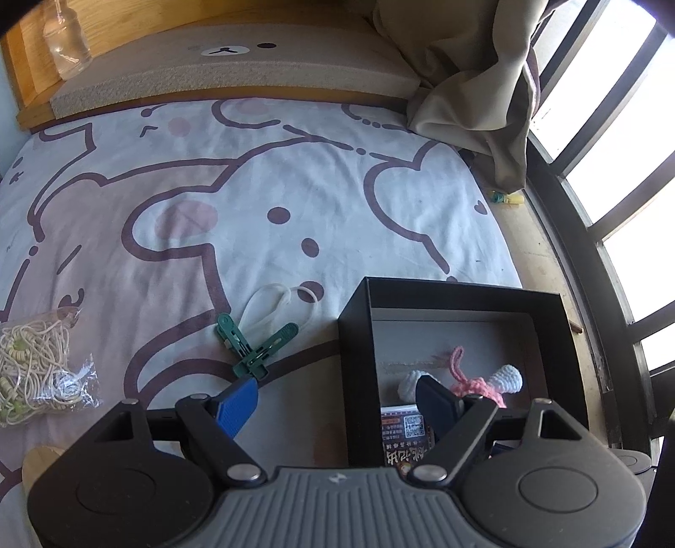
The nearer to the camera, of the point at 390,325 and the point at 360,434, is the point at 360,434.
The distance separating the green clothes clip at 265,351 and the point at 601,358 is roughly 50.8 cm.
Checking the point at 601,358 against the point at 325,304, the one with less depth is the point at 325,304.
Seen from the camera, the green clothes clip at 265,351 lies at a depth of 20.3 cm.
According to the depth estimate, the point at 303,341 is 23.3 cm from the camera.
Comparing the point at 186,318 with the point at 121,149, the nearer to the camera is the point at 186,318.
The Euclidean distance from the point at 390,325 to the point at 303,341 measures 7.3 cm.
